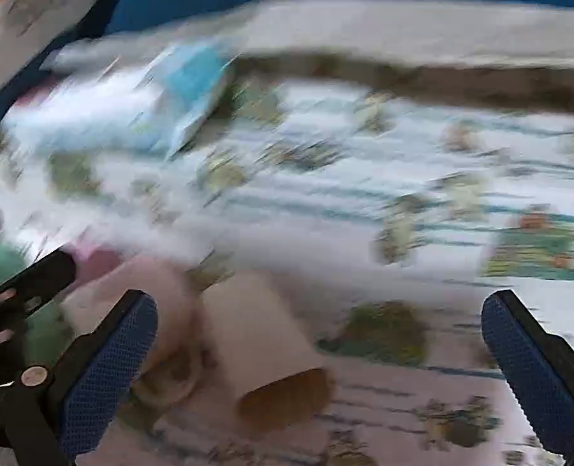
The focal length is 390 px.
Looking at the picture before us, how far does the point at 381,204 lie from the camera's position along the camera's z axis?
0.247 metres

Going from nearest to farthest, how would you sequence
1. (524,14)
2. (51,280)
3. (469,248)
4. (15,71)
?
(51,280) < (524,14) < (469,248) < (15,71)

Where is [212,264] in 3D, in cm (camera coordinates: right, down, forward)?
(-6.4, 2.8, 33.1)

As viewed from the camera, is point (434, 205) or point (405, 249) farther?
point (405, 249)

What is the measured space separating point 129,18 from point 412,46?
0.241 m

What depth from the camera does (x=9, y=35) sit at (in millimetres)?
240

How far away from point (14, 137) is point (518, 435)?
0.501 meters

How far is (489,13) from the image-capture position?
192 mm

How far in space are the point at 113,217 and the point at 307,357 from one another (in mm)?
223

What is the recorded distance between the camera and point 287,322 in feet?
0.866

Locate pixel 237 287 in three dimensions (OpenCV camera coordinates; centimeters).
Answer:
(-3.7, 4.1, 28.9)

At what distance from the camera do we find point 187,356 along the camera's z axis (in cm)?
31.5

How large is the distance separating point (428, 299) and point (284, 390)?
129 millimetres

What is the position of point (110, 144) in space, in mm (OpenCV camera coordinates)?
(-139, -64, 276)

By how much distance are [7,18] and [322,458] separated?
413 millimetres

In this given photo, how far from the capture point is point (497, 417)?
9.56 inches

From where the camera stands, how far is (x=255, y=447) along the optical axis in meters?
0.249

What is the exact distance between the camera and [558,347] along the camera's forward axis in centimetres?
7.3

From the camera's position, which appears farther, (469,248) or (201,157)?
(201,157)

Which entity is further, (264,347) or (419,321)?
(419,321)

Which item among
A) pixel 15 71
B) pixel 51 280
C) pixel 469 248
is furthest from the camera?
pixel 15 71

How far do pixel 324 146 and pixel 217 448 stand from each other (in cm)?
23.6

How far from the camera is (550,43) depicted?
19.1 cm
